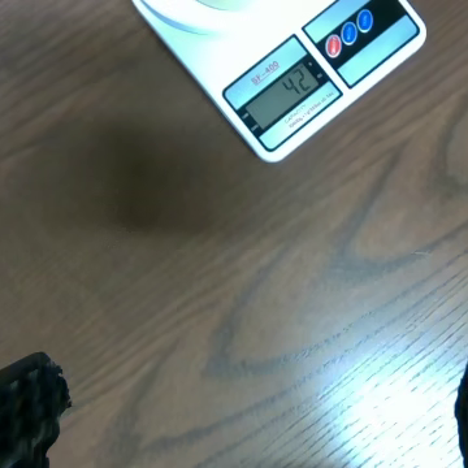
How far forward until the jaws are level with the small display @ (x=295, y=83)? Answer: The remaining forward travel before the fingers are even with the small display @ (x=295, y=83) is 9.6 in.
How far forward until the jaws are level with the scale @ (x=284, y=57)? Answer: The remaining forward travel before the fingers are even with the scale @ (x=284, y=57) is 9.9 in.
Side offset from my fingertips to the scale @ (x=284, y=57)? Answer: Lining my fingers up with the scale @ (x=284, y=57) takes a sideways move of 0.6 in right.
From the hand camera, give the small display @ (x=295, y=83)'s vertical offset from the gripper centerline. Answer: In the wrist camera image, the vertical offset of the small display @ (x=295, y=83) from the gripper's pointing line is 1.4 in up.
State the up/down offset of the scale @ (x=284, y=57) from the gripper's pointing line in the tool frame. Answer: The up/down move of the end effector in its own frame that lines it up with the scale @ (x=284, y=57) is 2.1 in up.
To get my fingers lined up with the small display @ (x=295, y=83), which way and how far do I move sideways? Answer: I need to move sideways to line up with the small display @ (x=295, y=83), and the move is 0.9 in right.
